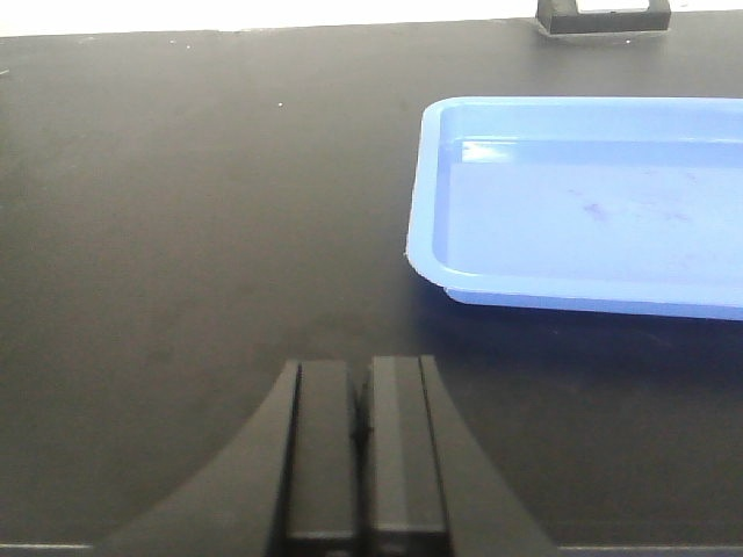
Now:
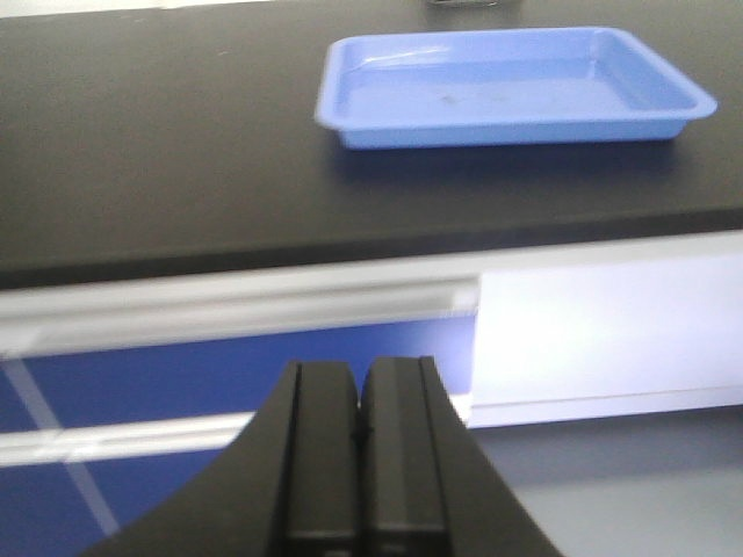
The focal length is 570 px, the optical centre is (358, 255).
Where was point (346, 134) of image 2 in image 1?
[452, 291]
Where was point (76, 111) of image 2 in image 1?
[81, 192]
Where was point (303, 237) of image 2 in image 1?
hidden
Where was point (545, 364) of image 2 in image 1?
hidden
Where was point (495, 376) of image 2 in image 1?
hidden
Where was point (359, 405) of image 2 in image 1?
on the gripper
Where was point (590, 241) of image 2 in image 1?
out of view
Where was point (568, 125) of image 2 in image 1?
out of view
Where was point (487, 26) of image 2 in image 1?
[631, 76]
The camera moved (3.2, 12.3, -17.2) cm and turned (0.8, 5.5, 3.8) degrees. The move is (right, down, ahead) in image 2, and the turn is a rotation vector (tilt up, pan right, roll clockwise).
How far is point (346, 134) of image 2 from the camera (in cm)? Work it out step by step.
Match in image 1: (452, 291)
Lens distortion: small
Without the rotation = (452, 291) rotated by (-0.8, -5.5, -3.8) degrees = (399, 294)
Shift in y = 294 - 134 = 160 px
Pixels from centre = 294 - 255 = 39 px
Depth = (focal length * move down - pixels from centre * move ahead) / shift = (570 * 12.3 - 39 * (-17.2)) / 160 = (7011 - (-670.8)) / 160 = 7681.8 / 160 = 48.0 cm
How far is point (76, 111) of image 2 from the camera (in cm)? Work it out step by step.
Match in image 1: (81, 192)
Lens distortion: small
Without the rotation = (81, 192) rotated by (-0.8, -5.5, -3.8) degrees = (7, 218)
Shift in y = 218 - 111 = 107 px
Pixels from centre = 218 - 255 = -37 px
Depth = (focal length * move down - pixels from centre * move ahead) / shift = (570 * 12.3 - (-37) * (-17.2)) / 107 = (7011 - 636.4) / 107 = 6374.6 / 107 = 59.6 cm
